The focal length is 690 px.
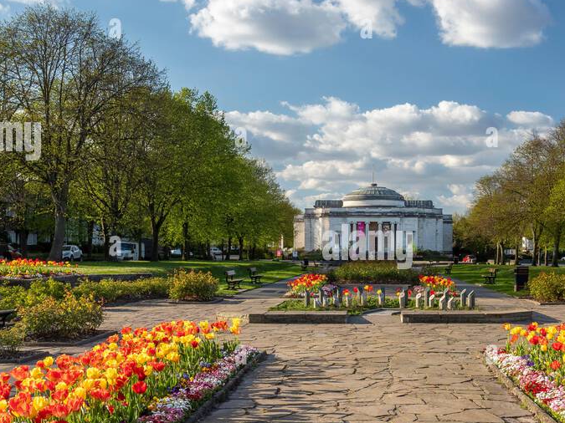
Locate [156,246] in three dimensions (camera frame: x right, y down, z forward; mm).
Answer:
(-8134, 2356, 46154)

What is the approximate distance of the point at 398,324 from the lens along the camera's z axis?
16.2m

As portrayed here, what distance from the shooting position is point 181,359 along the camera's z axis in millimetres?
9066

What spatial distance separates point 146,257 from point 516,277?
4788cm

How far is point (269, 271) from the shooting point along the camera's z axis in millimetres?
46830

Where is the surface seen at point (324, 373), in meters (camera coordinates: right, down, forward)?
(0.61, 2.39, 9.97)

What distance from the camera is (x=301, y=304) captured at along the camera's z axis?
19470mm

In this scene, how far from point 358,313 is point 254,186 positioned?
4299cm

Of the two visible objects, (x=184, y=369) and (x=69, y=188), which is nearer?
(x=184, y=369)

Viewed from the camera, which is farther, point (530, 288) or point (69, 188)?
point (69, 188)

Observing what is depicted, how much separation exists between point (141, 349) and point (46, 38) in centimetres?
3068

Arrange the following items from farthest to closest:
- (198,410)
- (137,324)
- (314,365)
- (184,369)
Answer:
(137,324)
(314,365)
(184,369)
(198,410)

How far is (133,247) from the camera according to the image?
207ft

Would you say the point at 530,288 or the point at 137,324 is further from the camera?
the point at 530,288

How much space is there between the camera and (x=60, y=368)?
659 cm

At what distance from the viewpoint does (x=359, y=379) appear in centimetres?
941

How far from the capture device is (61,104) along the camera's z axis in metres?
35.5

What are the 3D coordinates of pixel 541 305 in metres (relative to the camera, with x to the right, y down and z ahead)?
(8.44, 3.04, 21.50)

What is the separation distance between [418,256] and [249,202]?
2318cm

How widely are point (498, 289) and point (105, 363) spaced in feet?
83.1

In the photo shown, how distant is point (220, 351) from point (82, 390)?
483 centimetres

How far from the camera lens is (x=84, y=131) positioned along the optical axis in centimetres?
3467

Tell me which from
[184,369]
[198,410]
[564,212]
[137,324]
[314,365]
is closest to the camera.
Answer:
[198,410]
